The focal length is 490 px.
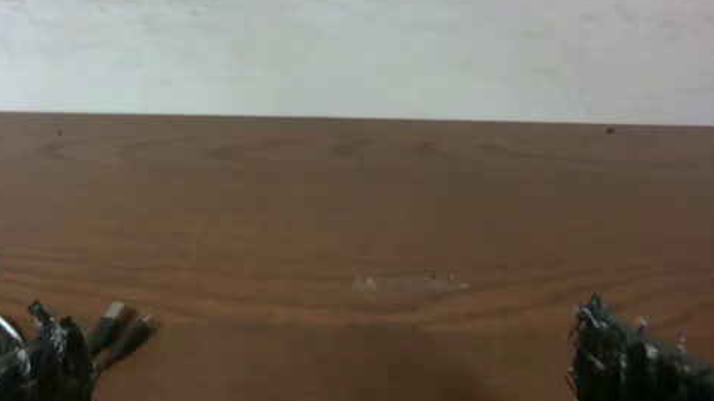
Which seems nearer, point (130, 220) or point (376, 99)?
point (130, 220)

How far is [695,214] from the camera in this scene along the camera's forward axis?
0.448m

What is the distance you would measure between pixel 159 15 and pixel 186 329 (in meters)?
0.392

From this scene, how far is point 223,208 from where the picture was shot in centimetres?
43.0

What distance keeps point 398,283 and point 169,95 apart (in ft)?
1.310

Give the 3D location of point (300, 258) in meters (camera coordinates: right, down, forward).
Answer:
(-0.045, 0.044, 0.376)

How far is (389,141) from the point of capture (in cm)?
55.4

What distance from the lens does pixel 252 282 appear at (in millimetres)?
351

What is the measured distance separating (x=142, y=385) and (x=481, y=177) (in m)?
0.355

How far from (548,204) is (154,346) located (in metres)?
0.349

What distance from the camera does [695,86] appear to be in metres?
0.608

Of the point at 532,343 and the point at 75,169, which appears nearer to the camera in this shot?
the point at 532,343

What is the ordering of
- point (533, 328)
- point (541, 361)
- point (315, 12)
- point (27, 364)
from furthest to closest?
point (315, 12)
point (533, 328)
point (541, 361)
point (27, 364)

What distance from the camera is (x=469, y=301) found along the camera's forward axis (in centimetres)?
34.5

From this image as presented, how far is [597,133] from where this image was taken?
590 mm

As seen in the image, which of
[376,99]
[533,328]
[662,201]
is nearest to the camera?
[533,328]

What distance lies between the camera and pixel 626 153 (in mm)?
549

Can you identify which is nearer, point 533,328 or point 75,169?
point 533,328

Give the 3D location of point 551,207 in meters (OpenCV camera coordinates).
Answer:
(0.174, 0.006, 0.449)

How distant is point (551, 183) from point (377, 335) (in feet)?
0.874

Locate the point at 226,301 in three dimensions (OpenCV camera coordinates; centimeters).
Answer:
(-9.1, 7.0, 33.3)

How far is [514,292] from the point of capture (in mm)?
354

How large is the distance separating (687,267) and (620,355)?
368 millimetres
